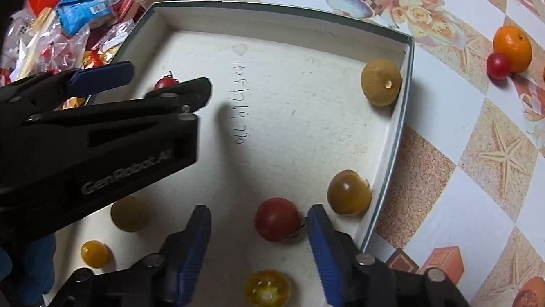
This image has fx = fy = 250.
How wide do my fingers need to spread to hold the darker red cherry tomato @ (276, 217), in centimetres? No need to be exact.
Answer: 2 cm
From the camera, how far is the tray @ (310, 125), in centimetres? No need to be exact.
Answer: 15 cm
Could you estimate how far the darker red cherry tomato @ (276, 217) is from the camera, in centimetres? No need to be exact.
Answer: 12 cm
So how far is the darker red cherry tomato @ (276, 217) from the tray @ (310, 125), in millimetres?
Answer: 60 mm
